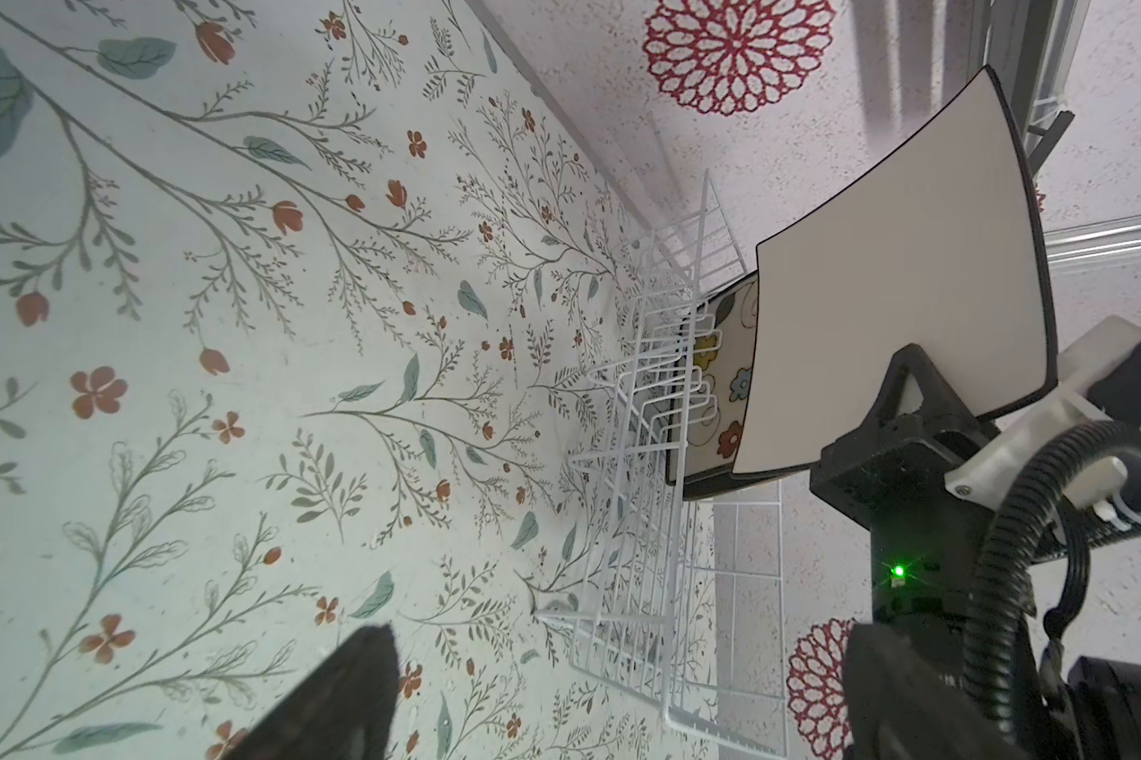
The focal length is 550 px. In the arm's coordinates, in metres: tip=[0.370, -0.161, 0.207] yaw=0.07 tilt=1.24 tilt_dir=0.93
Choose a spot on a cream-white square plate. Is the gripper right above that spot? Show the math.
Cream-white square plate: pixel (894, 313)
Going straight down, the gripper lands at: (61, 608)
Error right in the image ≈ 0.277 m
Error up in the image ≈ 0.149 m
Image right, in the arm's axes = (cos(yaw), sin(yaw)) = (cos(0.07), sin(0.07)) = (0.998, 0.070)
Image up, in the arm's axes = (-sin(yaw), cos(yaw)) = (-0.070, 0.998)
Move = error right × image right + error up × image up = 0.277 × (0.998, 0.070) + 0.149 × (-0.070, 0.998) = (0.266, 0.168) m
Goal = tip + move = (0.370, -0.161) + (0.266, 0.168) = (0.636, 0.007) m
Distance to move = √(0.266² + 0.168²) = 0.315 m
Lined up (within 0.02 m)? 0.315 ≥ 0.02, so no
